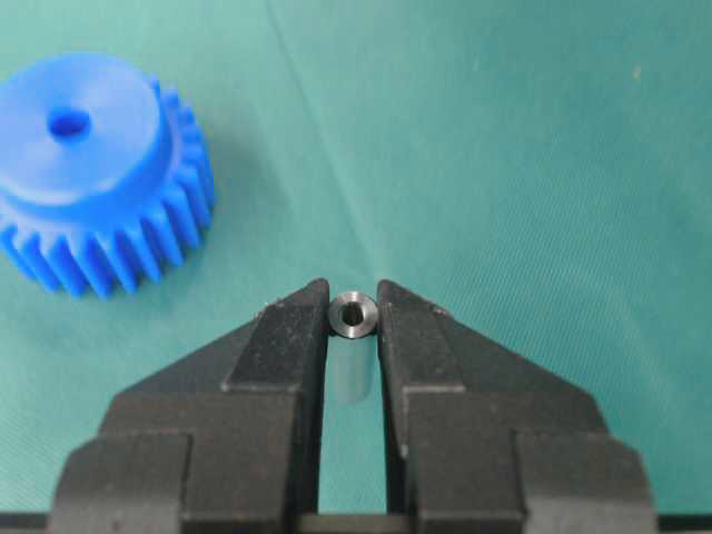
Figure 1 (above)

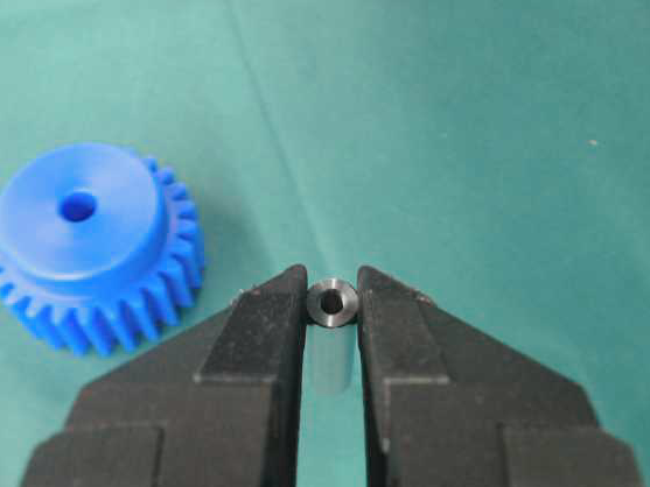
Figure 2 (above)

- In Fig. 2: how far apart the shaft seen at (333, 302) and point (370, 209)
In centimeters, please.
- 18.1 centimetres
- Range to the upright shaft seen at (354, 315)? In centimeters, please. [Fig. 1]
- 14.7 centimetres
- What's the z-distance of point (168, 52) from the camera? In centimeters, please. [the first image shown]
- 30.7 centimetres
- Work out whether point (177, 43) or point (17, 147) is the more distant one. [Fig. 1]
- Point (177, 43)
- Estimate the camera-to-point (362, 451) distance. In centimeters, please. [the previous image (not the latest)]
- 22.7 centimetres
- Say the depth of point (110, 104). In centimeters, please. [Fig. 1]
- 23.6 centimetres
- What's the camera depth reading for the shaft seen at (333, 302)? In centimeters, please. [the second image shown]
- 14.7 centimetres
